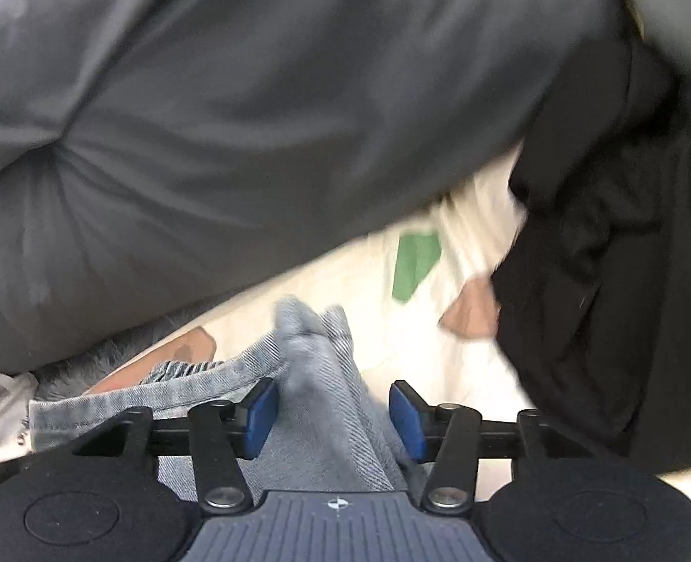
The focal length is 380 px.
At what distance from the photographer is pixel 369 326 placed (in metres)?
0.240

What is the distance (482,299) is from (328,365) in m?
0.114

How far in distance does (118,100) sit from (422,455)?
0.268m

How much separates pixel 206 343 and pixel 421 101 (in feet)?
0.771

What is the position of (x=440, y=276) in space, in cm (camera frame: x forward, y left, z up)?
(23.9, -6.1, 0.3)

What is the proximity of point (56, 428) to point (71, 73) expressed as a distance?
23.4 centimetres

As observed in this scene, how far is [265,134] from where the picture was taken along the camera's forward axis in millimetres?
227

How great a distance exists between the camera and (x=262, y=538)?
4.6cm

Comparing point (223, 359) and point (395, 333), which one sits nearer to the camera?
point (395, 333)

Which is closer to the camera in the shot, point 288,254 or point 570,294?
point 570,294

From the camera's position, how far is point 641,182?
0.150 meters

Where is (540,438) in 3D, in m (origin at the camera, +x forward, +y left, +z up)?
(0.075, -0.046, -0.037)

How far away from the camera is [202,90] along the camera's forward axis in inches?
8.09

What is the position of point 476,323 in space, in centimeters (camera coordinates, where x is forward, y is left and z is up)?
(20.7, -7.5, -2.4)

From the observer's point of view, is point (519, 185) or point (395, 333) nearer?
point (519, 185)

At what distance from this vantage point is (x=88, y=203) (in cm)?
24.1

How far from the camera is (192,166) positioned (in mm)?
234

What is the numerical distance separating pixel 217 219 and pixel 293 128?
0.086 metres

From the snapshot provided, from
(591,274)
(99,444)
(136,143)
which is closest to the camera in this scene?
(99,444)

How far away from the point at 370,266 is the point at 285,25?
0.174 m

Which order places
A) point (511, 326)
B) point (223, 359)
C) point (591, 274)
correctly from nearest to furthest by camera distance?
1. point (591, 274)
2. point (511, 326)
3. point (223, 359)

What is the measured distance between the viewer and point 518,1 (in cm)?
16.0

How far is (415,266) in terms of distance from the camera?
0.835ft
